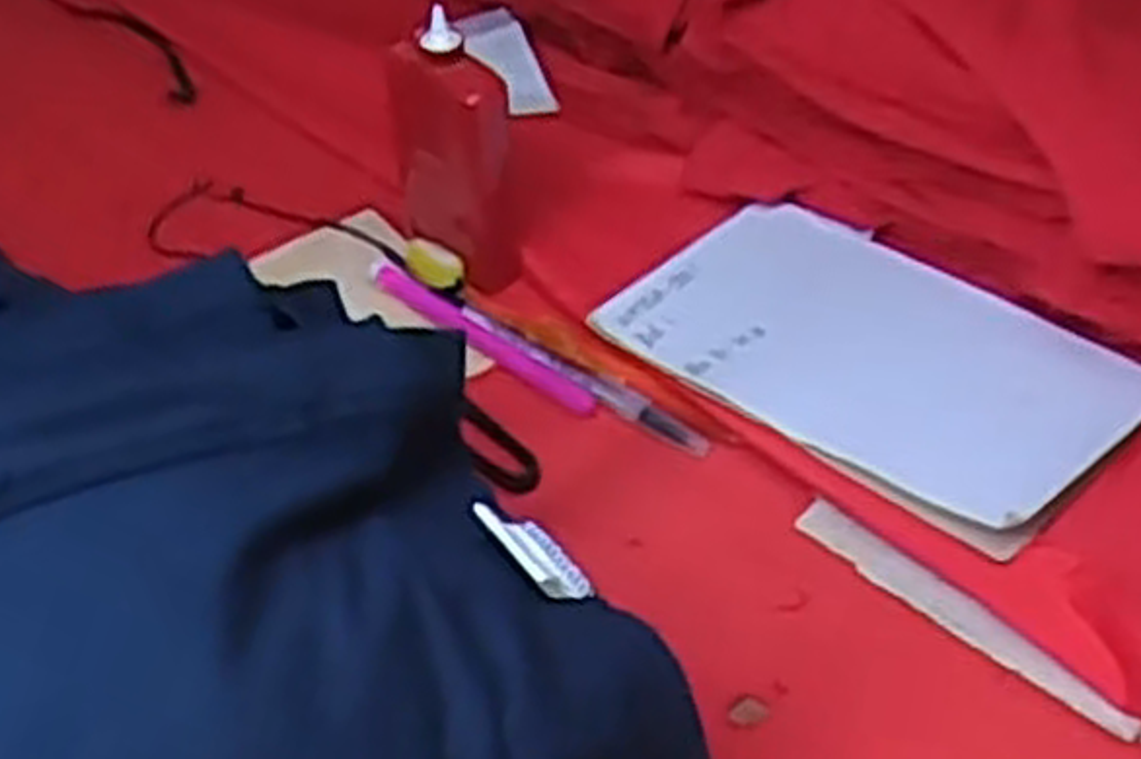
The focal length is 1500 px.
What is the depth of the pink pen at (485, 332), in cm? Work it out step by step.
Edge pixels: (374, 268), (598, 409)
True span across the line of sight ≈ 11.2 cm
Span in the image = √((598 - 374)² + (409 - 268)²) = 265 px
Depth = focal length · true span / span in the image = 1500 · 11.2 / 265 = 63.4 cm
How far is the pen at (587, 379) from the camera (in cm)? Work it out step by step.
Edge pixels: (466, 305), (705, 455)
True span across the line of sight ≈ 11.6 cm
Span in the image = √((705 - 466)² + (455 - 305)²) = 282 px
Depth = focal length · true span / span in the image = 1500 · 11.6 / 282 = 61.7 cm
